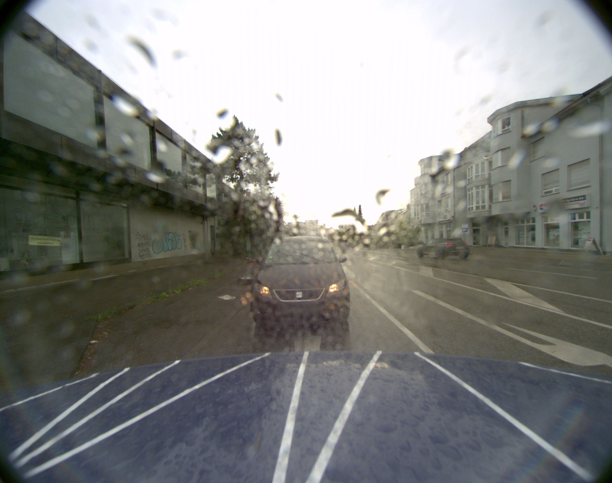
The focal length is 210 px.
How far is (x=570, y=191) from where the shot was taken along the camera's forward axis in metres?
14.5

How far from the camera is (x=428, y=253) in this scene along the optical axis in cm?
1626

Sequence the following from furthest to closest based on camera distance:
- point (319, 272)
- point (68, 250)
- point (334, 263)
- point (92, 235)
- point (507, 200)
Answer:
point (507, 200) → point (92, 235) → point (68, 250) → point (334, 263) → point (319, 272)

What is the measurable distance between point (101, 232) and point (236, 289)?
27.2 feet

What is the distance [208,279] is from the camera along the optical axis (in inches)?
360

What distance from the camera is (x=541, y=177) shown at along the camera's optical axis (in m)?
16.6

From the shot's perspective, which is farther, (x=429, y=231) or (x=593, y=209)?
(x=429, y=231)

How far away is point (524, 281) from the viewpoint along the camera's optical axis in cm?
758

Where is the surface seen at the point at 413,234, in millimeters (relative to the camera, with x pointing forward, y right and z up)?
(38671, 19106, 1649)

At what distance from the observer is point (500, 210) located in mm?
18679

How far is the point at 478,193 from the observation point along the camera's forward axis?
69.3ft

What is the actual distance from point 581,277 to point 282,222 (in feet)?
96.8

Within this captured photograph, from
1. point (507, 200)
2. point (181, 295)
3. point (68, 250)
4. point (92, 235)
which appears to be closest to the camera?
point (181, 295)

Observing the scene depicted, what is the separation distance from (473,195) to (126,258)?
97.5ft

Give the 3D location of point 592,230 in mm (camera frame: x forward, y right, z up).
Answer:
(13149, 17478, 805)

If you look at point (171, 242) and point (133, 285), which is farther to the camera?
point (171, 242)

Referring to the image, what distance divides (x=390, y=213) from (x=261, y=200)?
57575mm

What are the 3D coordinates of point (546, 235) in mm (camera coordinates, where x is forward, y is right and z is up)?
(16677, 18587, 611)

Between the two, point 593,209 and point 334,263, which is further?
point 593,209

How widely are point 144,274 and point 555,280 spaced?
16500 mm

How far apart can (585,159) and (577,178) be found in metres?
1.19

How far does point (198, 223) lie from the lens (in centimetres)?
1630

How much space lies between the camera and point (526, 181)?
17.6 meters
